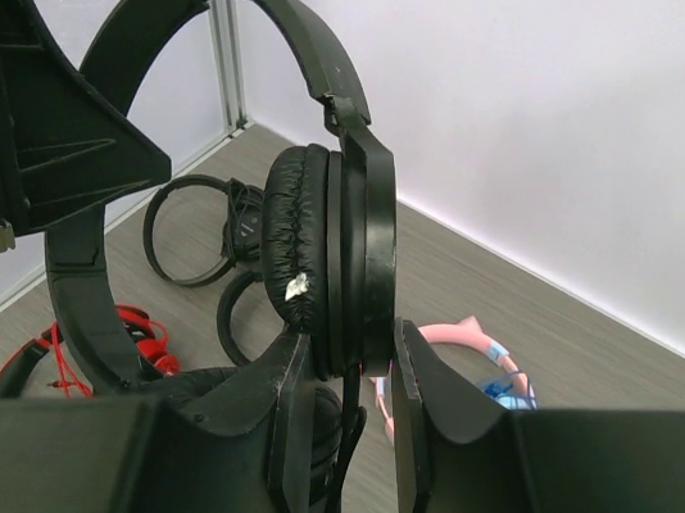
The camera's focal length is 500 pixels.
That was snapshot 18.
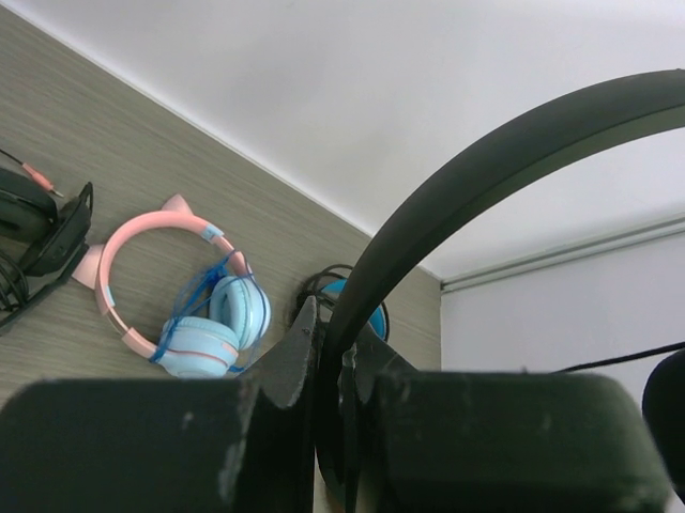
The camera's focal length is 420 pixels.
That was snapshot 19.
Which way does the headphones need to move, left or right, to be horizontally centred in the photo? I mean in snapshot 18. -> Right
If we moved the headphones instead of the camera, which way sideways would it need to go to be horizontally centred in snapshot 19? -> Right
